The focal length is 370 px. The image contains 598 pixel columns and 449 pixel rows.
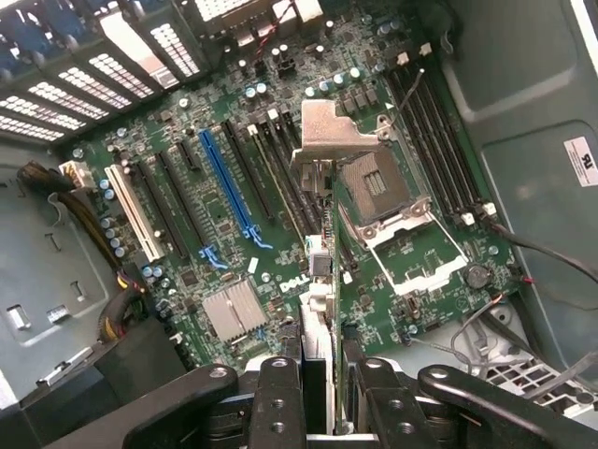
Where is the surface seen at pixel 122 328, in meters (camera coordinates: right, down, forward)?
(-0.124, 0.071, 0.259)

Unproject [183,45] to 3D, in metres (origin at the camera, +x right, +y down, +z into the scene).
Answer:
(-0.077, -0.124, 0.247)

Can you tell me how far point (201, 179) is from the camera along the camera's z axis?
12.41 inches

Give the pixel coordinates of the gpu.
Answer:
[319, 290]

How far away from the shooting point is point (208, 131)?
31.0 cm

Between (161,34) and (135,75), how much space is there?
0.047m

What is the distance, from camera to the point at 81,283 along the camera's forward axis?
270mm

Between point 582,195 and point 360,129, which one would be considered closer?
point 582,195

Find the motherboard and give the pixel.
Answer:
(392, 281)

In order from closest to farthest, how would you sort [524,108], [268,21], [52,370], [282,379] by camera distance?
[282,379] → [52,370] → [524,108] → [268,21]

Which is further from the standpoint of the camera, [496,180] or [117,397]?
[496,180]

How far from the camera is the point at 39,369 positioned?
201 mm

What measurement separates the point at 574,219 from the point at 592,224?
14mm

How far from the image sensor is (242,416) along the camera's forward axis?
0.097 m

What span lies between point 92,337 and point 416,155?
28.9cm

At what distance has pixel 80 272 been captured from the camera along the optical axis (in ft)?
0.899

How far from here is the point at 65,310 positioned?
0.241 meters

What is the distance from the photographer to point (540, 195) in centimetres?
26.5

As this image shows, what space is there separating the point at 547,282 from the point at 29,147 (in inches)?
16.78
